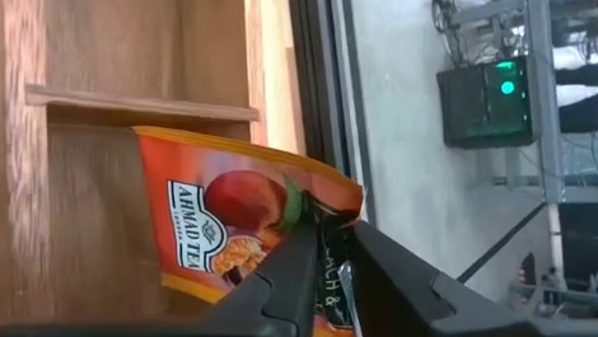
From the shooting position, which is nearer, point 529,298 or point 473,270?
point 473,270

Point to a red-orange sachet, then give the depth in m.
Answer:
(218, 223), 0.107 m

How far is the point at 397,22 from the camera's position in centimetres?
214.1

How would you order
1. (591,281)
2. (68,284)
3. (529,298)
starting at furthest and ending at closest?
(591,281) → (529,298) → (68,284)

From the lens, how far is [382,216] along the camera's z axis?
1.890 metres

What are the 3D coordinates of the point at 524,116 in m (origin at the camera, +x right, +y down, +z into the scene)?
(1.209, -0.279, 2.214)

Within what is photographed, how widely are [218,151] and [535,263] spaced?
3.992m

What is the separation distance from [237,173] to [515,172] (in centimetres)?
297.6

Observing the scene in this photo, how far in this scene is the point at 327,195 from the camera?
0.098m

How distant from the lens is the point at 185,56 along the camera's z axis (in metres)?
0.164

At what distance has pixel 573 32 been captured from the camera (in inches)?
91.40

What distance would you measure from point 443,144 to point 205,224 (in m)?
2.493

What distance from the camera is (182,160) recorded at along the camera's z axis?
10.5 cm

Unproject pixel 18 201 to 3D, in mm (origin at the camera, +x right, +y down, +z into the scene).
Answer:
(-67, 8, 97)

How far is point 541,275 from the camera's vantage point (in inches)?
140.73

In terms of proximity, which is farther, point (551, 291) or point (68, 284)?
point (551, 291)

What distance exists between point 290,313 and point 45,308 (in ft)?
0.253

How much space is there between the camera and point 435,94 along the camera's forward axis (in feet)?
7.912
